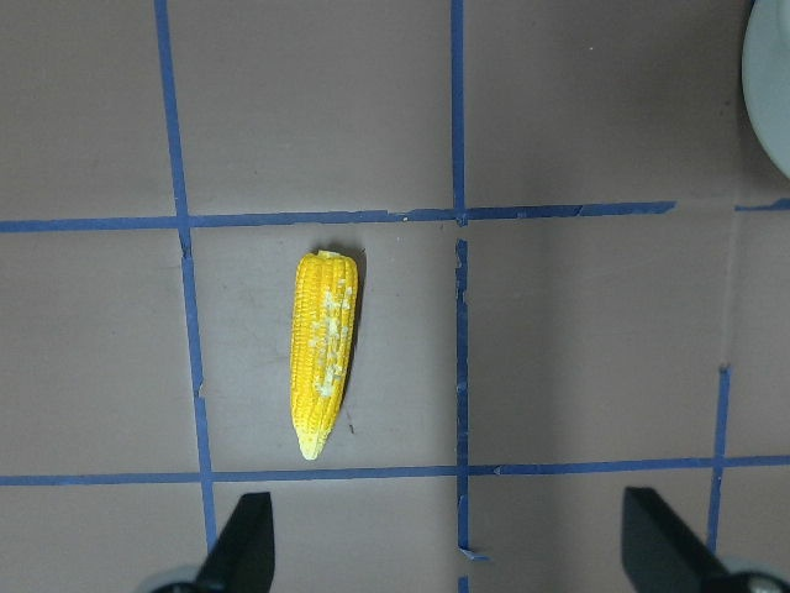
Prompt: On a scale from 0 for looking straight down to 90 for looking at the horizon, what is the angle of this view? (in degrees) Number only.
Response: 11

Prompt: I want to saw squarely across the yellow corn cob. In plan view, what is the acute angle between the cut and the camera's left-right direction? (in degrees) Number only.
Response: 5

